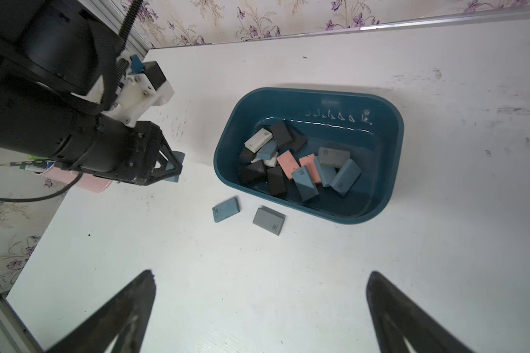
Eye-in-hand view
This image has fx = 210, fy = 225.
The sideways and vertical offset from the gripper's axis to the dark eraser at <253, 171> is 0.01 m left and 0.08 m down.
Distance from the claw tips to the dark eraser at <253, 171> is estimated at 0.26 m.
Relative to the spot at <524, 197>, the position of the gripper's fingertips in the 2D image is lower.
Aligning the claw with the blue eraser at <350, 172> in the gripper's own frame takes 0.13 m right and 0.06 m down.
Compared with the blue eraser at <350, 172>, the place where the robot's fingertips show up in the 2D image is lower.
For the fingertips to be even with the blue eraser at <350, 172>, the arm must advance 0.20 m.
